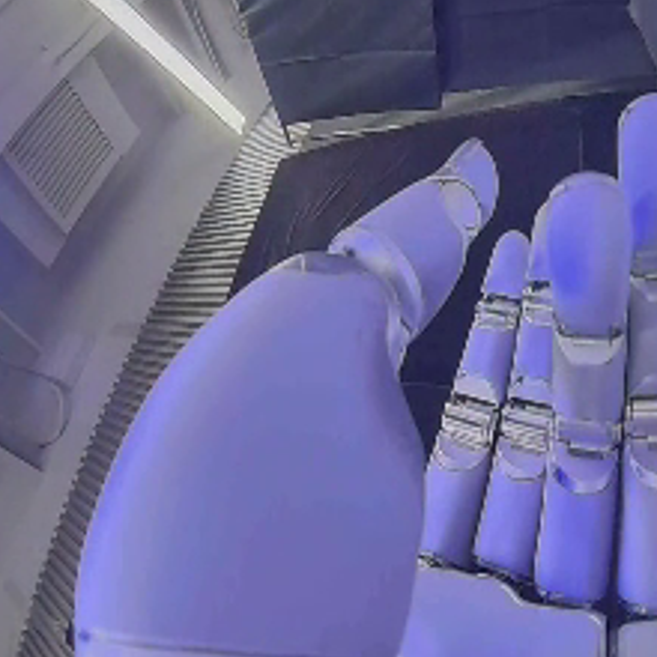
Depth check: which is nearer the camera, the point at (634,34) or the point at (103,264)?
=> The point at (634,34) is nearer.
I want to know how far the point at (249,156) is from the point at (103,264). I need it in m. Roughly is fine.
=> My estimate is 0.8 metres.
Please report the distance between the lens and the point at (162,192). I need it in m. Roughly is fine.
=> Maybe 1.9 metres.
Which one is more distant from the lens: the point at (159,138) or the point at (58,120)?
=> the point at (159,138)
